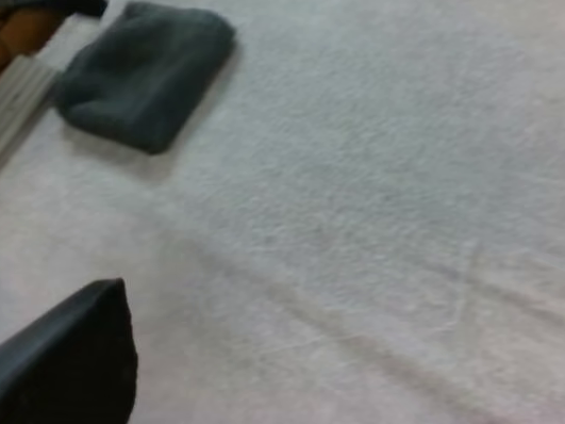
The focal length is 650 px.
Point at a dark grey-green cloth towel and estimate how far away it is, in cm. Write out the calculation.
Position in the image: (132, 87)
Endpoints: (99, 135), (181, 10)
Size in the image = √((181 - 99)² + (135 - 10)²) = 149 px
True size ≈ 14.0 cm
Distance = focal length × true size / size in the image = 650 × 14.0 / 149 = 61.1 cm
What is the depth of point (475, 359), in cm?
38.5
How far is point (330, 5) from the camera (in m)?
0.59
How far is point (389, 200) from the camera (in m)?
0.46
